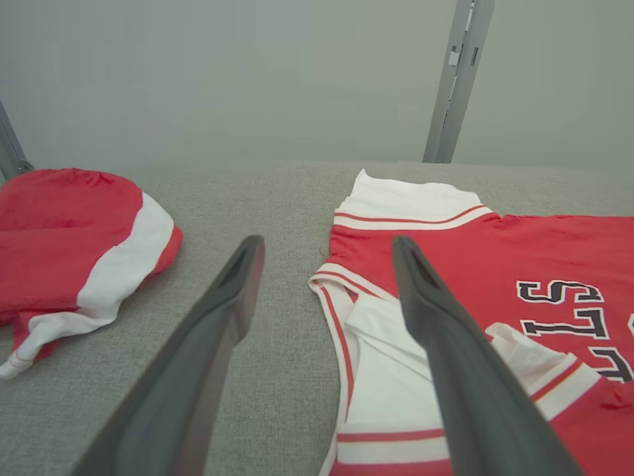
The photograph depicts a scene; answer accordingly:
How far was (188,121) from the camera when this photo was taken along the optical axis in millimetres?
712

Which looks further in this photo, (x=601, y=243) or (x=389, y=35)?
(x=389, y=35)

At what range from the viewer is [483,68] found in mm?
672

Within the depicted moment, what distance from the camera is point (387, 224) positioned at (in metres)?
0.299

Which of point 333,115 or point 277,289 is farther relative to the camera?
point 333,115

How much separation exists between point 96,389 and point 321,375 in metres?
0.134

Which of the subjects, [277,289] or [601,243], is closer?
[277,289]

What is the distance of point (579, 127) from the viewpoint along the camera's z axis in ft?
2.469

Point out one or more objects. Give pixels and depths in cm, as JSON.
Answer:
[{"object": "red jersey", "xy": [552, 251], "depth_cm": 28.8}, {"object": "bunched red-and-white garment", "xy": [36, 232], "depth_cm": 23.8}]

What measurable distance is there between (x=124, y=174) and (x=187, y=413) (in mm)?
458

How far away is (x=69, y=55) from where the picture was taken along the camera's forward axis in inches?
24.44

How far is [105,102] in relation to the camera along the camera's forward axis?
67.7cm

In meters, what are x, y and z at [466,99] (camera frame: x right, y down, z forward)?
(0.334, -0.310, 0.709)

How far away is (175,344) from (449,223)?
292 millimetres

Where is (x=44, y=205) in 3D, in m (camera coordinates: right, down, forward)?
(-0.242, -0.029, 0.276)

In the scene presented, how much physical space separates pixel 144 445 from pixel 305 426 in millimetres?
142

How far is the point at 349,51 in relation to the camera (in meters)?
0.644

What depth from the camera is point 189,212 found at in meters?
0.331
